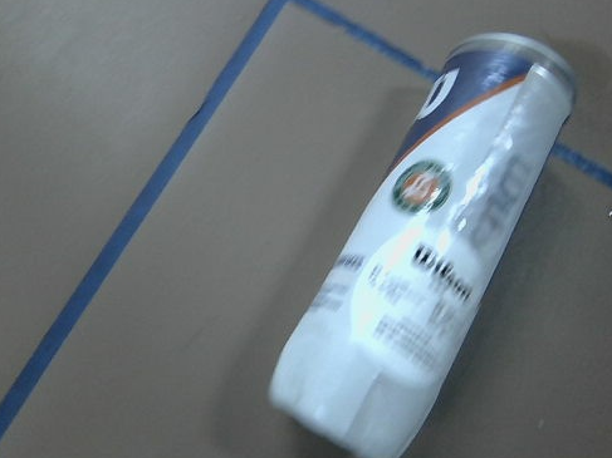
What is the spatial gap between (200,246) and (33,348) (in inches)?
4.01

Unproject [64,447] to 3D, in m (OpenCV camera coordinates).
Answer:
(-0.123, 0.111, 0.295)

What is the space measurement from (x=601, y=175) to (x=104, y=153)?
30.7 cm

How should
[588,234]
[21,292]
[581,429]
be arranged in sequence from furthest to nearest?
[588,234] > [581,429] > [21,292]

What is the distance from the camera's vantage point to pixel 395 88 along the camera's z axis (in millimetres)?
370

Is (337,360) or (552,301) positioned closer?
(337,360)

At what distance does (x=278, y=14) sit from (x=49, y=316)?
0.745ft

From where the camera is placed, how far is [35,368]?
0.990 feet

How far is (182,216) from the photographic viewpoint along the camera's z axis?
33.2 centimetres

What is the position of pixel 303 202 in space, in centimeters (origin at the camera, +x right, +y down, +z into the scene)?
(-0.2, -1.6, 34.4)

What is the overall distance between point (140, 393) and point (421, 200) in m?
0.18

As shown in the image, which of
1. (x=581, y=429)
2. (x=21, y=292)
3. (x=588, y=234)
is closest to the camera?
(x=21, y=292)

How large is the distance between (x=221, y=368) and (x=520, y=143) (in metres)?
0.19

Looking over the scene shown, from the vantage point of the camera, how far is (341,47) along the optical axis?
0.37 m

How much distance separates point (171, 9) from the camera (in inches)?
14.18

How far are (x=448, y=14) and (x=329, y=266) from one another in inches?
7.47

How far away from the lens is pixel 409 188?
287 mm

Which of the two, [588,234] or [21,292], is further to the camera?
[588,234]

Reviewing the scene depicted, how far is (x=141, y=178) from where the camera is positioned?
33.3cm

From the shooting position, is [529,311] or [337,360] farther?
[529,311]

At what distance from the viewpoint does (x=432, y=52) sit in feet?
1.25

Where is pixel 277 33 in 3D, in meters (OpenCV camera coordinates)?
(-0.018, -0.123, 0.367)

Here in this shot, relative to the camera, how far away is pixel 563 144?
37.9 centimetres
